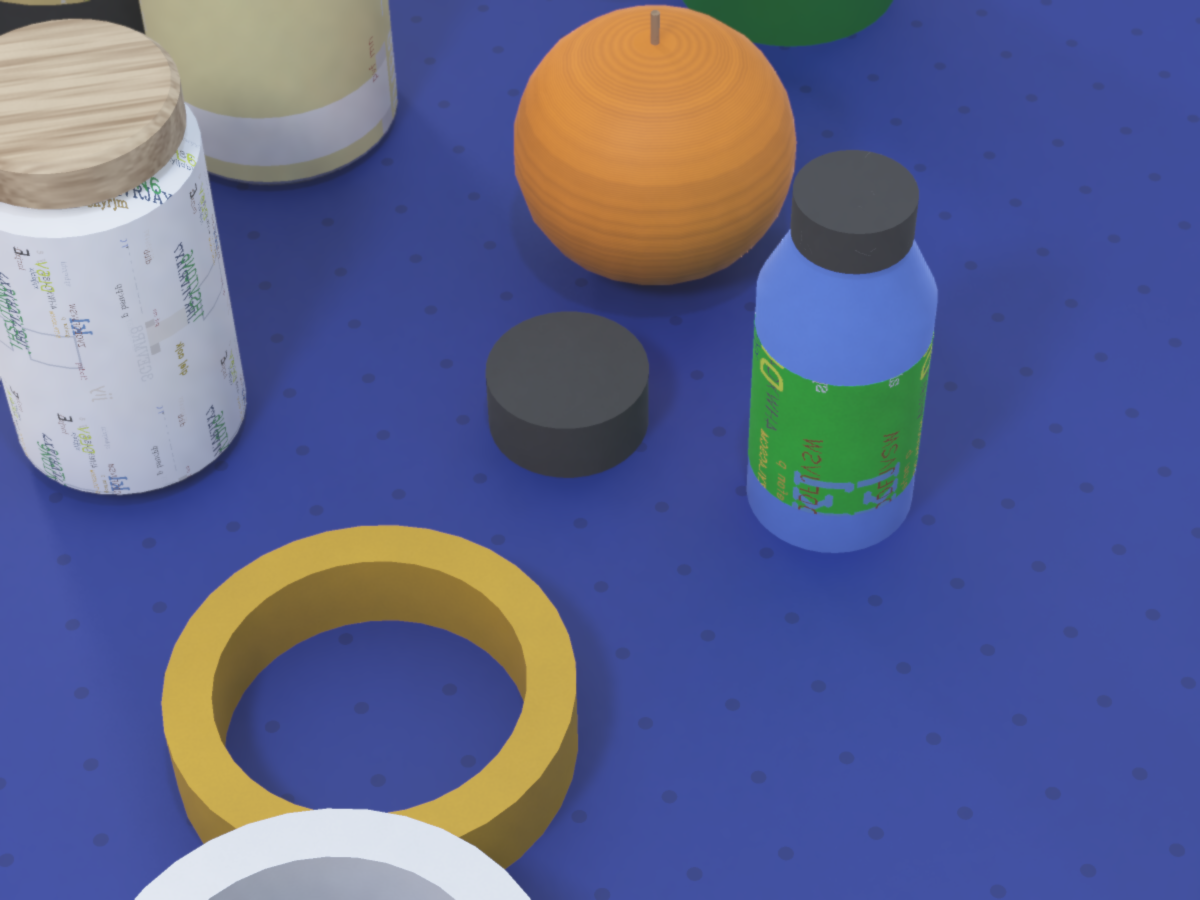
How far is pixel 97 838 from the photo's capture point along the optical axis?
575 mm

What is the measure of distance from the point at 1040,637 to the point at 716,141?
160 mm

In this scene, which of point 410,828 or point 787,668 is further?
point 787,668

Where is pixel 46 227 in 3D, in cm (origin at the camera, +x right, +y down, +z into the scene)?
(-13.3, -5.3, 57.2)

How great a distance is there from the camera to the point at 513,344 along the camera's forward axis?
658mm

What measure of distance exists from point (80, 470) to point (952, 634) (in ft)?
0.77

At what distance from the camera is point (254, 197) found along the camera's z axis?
28.75 inches

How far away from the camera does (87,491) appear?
64.2 cm

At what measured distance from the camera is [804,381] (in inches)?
23.15

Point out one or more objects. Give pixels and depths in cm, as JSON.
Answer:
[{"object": "cap", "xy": [568, 394], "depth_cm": 64.5}]

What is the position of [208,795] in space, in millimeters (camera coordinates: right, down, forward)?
(-91, 80, 555)

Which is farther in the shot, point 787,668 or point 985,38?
point 985,38

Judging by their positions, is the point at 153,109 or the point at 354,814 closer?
the point at 354,814

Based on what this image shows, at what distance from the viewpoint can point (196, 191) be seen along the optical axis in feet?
1.95

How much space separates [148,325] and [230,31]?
0.12 m

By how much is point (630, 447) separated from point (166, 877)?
19.8cm

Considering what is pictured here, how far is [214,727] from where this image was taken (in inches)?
22.34

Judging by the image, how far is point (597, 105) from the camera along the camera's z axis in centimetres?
65.1
